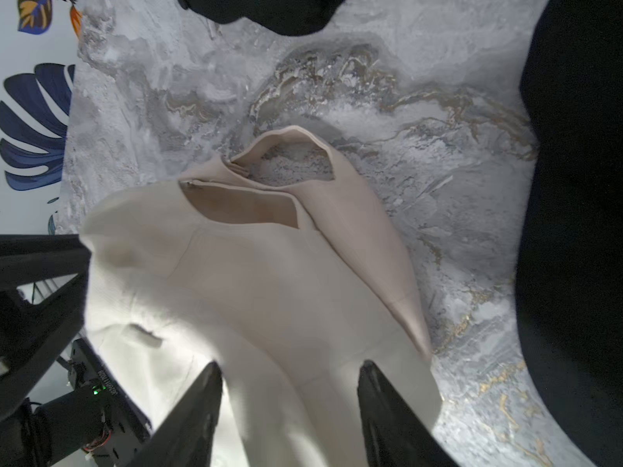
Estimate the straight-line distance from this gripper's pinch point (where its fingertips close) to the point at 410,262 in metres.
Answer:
0.10

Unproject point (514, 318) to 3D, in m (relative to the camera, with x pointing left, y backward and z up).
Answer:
(-0.101, -0.140, -0.039)

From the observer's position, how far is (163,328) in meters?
0.10

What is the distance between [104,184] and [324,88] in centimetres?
31.2

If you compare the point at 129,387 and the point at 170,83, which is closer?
the point at 129,387

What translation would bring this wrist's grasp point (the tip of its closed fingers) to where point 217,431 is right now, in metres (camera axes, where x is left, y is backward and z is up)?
(0.027, 0.003, -0.017)

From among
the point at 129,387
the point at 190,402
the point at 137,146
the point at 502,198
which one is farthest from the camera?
the point at 137,146

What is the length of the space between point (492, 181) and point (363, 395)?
0.12 meters

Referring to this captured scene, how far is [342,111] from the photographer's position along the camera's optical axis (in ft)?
0.57

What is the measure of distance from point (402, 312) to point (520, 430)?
8.1cm

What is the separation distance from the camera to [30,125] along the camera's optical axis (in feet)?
1.22

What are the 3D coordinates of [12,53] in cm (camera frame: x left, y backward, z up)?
(42.2, -33.2, 23.7)

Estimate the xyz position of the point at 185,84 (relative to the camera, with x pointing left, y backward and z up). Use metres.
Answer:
(0.123, -0.243, 0.135)

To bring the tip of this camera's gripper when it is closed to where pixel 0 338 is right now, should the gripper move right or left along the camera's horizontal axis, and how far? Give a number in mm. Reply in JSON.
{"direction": "left", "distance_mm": 133}

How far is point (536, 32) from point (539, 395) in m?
0.15

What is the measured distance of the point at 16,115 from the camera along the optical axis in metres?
0.36

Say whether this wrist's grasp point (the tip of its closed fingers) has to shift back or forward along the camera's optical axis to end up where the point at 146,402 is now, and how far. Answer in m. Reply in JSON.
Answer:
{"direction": "forward", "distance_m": 0.019}

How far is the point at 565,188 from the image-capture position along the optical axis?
12.3 cm

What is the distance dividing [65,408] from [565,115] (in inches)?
19.59

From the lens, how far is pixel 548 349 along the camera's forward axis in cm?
12.8

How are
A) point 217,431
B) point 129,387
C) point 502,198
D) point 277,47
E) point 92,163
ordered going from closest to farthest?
point 217,431 → point 129,387 → point 502,198 → point 277,47 → point 92,163

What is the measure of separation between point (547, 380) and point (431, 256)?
6.9cm

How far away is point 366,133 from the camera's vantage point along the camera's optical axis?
0.553 feet

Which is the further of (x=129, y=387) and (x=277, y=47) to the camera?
(x=277, y=47)

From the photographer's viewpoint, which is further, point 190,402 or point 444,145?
point 444,145

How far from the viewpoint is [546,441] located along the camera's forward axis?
13.7 centimetres

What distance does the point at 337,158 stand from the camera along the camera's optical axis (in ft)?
0.55
